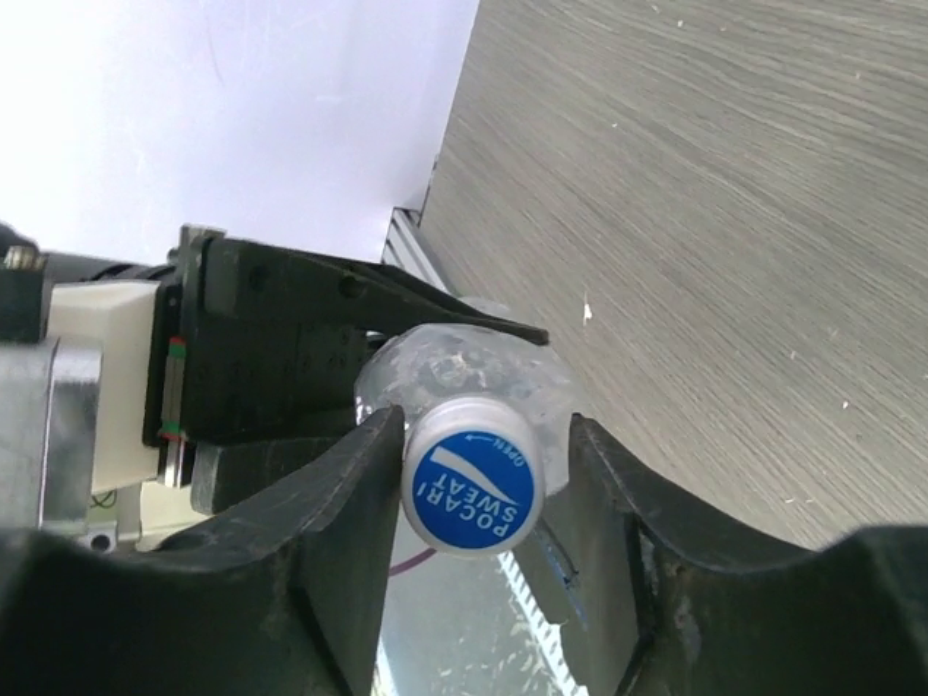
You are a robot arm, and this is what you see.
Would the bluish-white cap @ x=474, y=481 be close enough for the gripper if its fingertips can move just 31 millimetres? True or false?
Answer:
true
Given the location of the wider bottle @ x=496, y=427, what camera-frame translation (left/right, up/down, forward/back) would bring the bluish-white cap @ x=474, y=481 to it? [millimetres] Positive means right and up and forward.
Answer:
(5, 12, 0)
